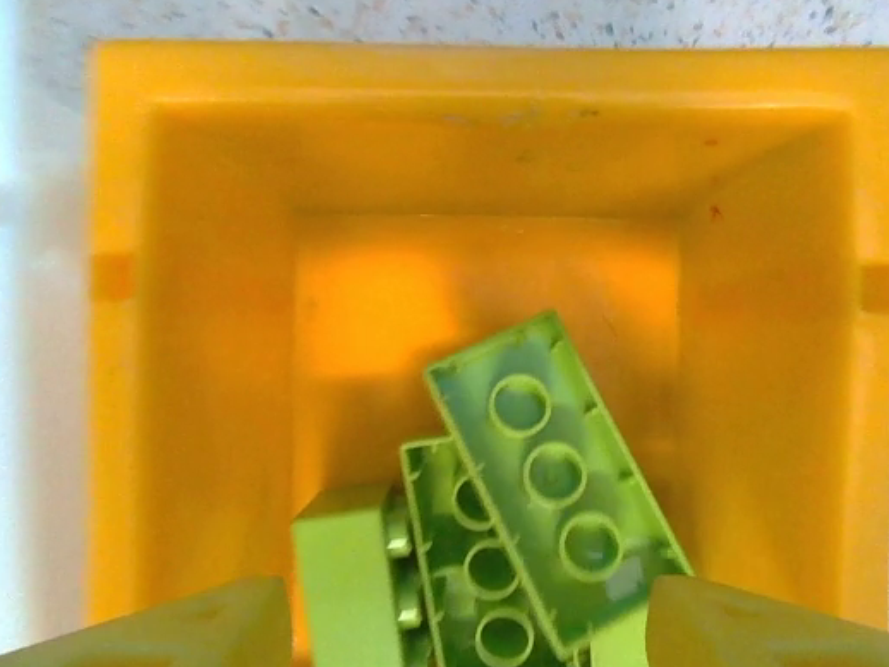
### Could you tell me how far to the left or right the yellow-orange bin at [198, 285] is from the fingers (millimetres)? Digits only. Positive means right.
-45

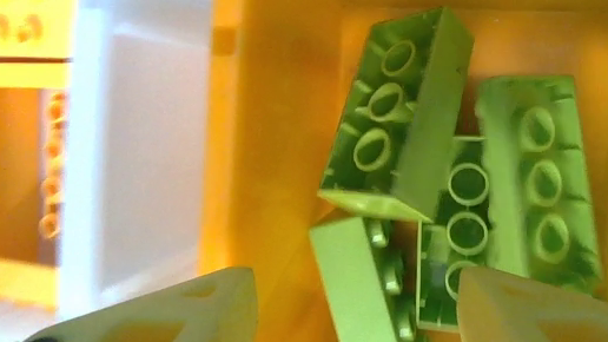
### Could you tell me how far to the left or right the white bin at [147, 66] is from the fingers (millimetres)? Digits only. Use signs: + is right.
-61

